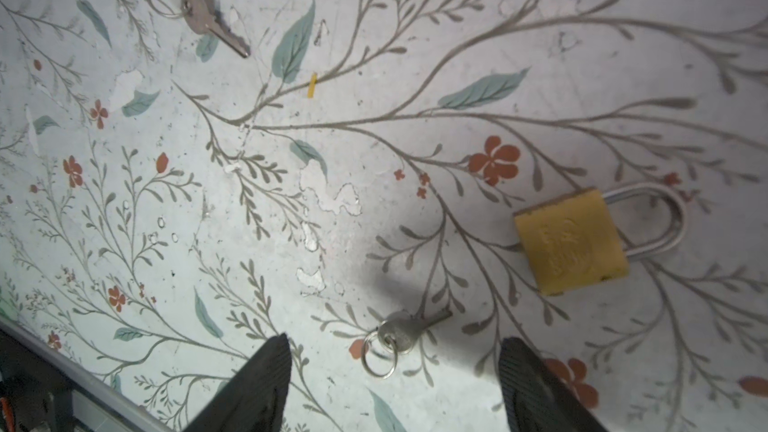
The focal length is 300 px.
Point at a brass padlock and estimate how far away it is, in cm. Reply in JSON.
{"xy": [568, 233], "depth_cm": 8.6}
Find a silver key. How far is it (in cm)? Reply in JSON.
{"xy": [196, 10], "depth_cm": 13.2}
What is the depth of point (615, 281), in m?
0.093
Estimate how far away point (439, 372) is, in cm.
11.7
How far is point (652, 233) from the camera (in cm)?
8.8
